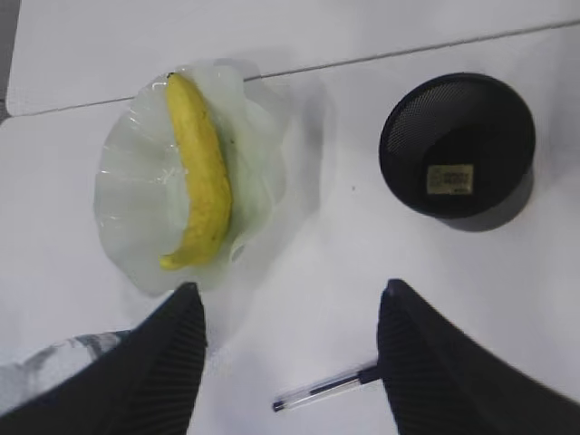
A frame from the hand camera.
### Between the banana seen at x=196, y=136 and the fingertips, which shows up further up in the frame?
the banana seen at x=196, y=136

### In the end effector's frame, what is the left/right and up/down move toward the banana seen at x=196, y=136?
left by 82 mm; down by 48 mm

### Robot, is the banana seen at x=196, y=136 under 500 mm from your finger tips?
yes

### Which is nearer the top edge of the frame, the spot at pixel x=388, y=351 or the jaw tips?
the jaw tips

